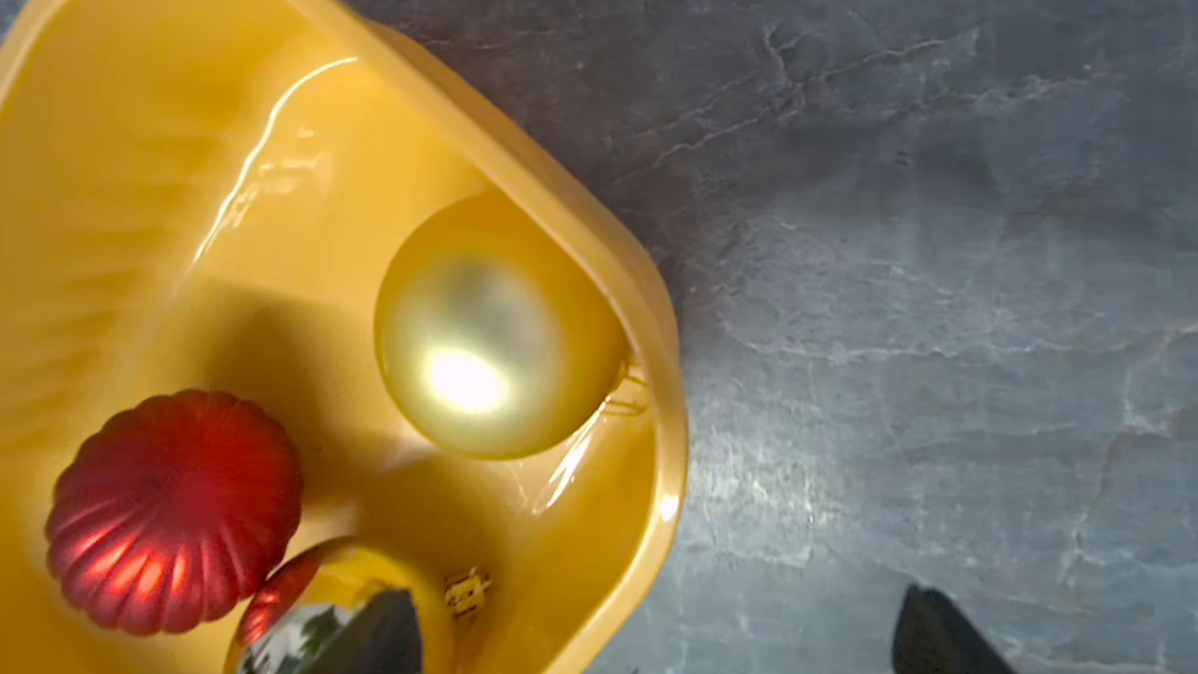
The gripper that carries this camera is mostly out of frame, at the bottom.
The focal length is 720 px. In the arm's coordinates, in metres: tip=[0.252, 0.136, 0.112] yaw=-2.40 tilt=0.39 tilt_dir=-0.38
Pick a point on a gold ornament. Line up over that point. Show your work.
Gold ornament: pixel (499, 334)
Spot straight below the gripper: (721, 384)
Offset right in the image ~ -0.043 m
Offset up in the image ~ 0.024 m
Image right, in the arm's axes = (cos(yaw), sin(yaw)) = (cos(-2.40), sin(-2.40)) = (-0.737, -0.675)
Image up, in the arm's axes = (-sin(yaw), cos(yaw)) = (0.675, -0.737)
Move = offset right * image right + offset up * image up = -0.043 * (-0.737, -0.675) + 0.024 * (0.675, -0.737) = (0.048, 0.011) m
Target = tip + move = (0.252, 0.136) + (0.048, 0.011) = (0.300, 0.147) m
Length of the move = sqrt(0.048**2 + 0.011**2) = 0.049 m
Lined up to begin with (within 0.02 m)? 0.049 >= 0.02, so no
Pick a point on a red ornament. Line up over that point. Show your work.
Red ornament: pixel (180, 490)
Spot straight below the gripper: (721, 384)
Offset right in the image ~ -0.133 m
Offset up in the image ~ -0.021 m
Image right, in the arm's axes = (cos(yaw), sin(yaw)) = (cos(-2.40), sin(-2.40)) = (-0.737, -0.675)
Image up, in the arm's axes = (-sin(yaw), cos(yaw)) = (0.675, -0.737)
Move = offset right * image right + offset up * image up = -0.133 * (-0.737, -0.675) + (-0.021) * (0.675, -0.737) = (0.084, 0.105) m
Target = tip + move = (0.252, 0.136) + (0.084, 0.105) = (0.336, 0.241) m
Length of the move = sqrt(0.084**2 + 0.105**2) = 0.134 m
Lined up to begin with (within 0.02 m)? 0.134 >= 0.02, so no
